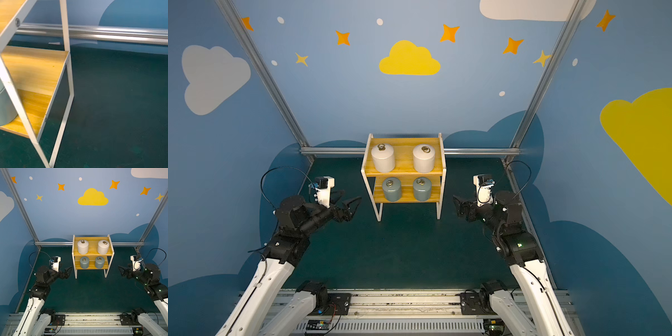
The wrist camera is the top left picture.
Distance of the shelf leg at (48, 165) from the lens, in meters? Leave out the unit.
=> 0.348
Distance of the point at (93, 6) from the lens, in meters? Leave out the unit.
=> 0.553
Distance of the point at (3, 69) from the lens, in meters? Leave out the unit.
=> 0.142
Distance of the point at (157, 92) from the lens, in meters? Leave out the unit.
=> 0.526
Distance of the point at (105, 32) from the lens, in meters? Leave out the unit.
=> 0.561
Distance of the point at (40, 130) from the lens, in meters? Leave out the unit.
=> 0.264
